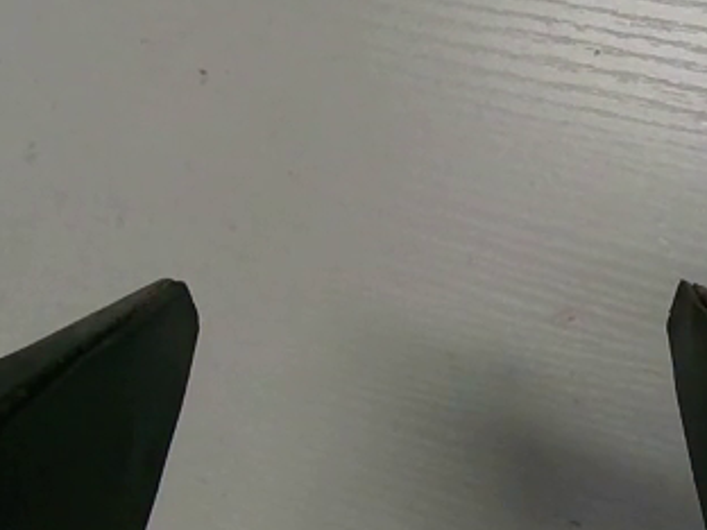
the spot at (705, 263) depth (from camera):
20.6 cm
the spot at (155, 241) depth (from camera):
28.0 cm
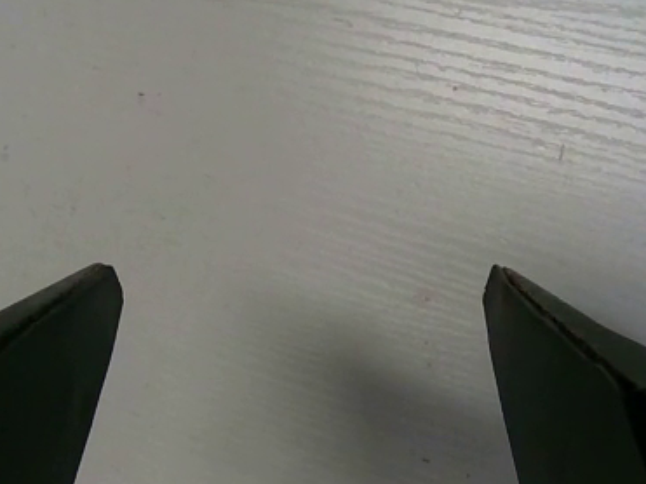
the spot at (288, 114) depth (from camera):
23.3 cm
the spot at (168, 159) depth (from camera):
25.1 cm
